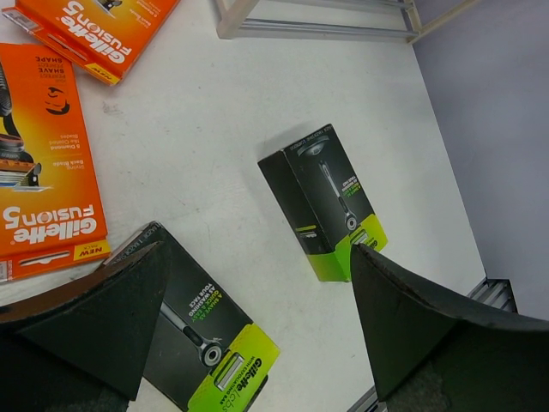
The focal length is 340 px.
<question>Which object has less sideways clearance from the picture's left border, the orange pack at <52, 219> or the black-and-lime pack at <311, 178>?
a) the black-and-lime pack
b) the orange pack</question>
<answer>b) the orange pack</answer>
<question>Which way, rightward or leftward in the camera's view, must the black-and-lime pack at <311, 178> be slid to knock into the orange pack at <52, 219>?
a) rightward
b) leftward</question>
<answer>b) leftward</answer>
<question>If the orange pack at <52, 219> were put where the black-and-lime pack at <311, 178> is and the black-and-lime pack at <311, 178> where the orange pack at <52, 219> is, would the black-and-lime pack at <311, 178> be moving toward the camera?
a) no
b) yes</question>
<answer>b) yes</answer>
